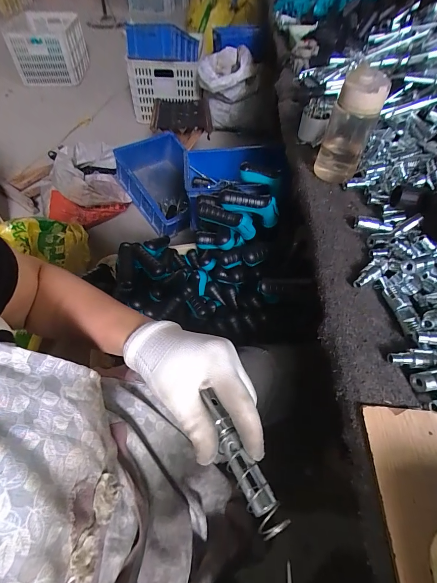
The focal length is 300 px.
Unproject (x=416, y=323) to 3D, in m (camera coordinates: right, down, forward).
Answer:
(0.220, 0.036, 0.332)

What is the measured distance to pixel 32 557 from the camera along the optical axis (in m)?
0.163

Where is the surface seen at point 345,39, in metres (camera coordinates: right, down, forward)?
(0.332, -0.660, 0.781)

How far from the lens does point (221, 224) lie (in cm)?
65.5

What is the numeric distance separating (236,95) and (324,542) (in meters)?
2.020

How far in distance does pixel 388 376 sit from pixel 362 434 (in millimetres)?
71

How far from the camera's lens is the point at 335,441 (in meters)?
0.713

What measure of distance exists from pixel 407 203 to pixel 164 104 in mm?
1479

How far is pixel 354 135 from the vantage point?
48.8cm

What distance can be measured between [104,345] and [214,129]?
1.978 m

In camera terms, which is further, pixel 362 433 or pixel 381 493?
pixel 362 433

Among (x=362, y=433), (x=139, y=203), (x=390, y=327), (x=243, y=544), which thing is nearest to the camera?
(x=362, y=433)

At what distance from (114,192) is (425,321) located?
1.324 meters

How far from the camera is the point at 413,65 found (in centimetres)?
58.7

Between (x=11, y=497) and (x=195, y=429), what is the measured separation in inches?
4.64

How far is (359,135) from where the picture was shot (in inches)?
19.07

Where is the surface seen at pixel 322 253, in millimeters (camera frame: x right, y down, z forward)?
(148, -54, 427)

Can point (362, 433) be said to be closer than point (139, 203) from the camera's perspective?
Yes

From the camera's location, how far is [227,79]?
170.4 centimetres

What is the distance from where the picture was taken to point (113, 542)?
0.267 m

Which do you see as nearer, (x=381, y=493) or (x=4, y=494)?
(x=4, y=494)

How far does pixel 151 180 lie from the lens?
58.65 inches

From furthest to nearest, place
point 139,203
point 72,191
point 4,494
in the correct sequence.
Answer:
point 139,203 → point 72,191 → point 4,494
